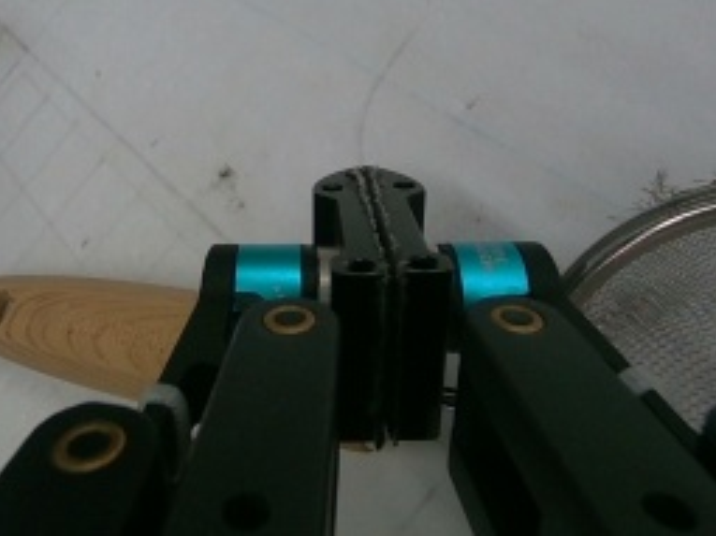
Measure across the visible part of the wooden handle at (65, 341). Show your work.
Actual span ≈ 2.1 cm
Edge pixels: (60, 377), (76, 280)
Apparent span = √((76 - 60)² + (377 - 280)²) = 98 px
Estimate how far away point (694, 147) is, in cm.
10.2
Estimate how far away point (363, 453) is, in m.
0.106
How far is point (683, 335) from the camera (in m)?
0.093
